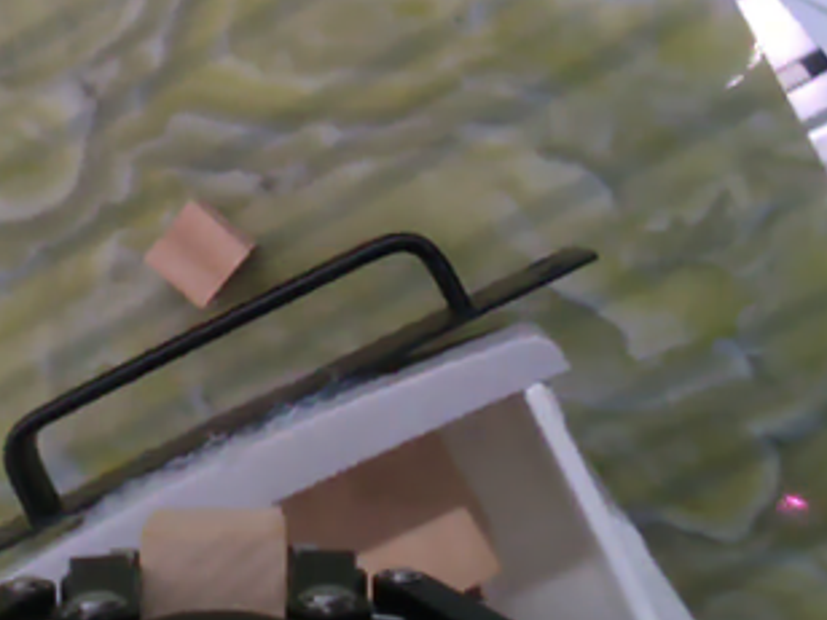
- need width of the block seen at x=202, y=250
- 0.030 m
- the depth at the black bar handle?
- 0.338 m
- Measure the straight-line distance from the black bar handle seen at x=28, y=476 to the block seen at x=202, y=250.
- 0.142 m
- How far is the block seen at x=202, y=250 from where the picture was taken?
- 0.457 m
